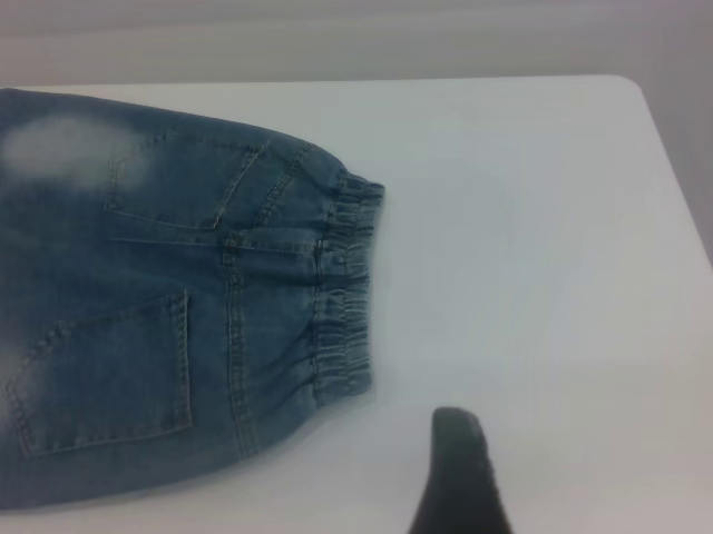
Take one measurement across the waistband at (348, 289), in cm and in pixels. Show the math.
Actual size ≈ 4.0 cm
Edge pixels: (317, 287), (368, 291)
Size in pixels = √((368 − 317)² + (291 − 287)²) = 51 px
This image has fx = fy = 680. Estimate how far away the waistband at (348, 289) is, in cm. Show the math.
Depth = focal length × actual size / size in pixels = 680 × 4.0 / 51 = 53.3 cm
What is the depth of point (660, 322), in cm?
50.6
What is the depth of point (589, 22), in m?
0.677
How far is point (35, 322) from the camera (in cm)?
53.5
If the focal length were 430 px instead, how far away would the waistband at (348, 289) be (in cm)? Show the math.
Depth = focal length × actual size / size in pixels = 430 × 4.0 / 51 = 33.7 cm
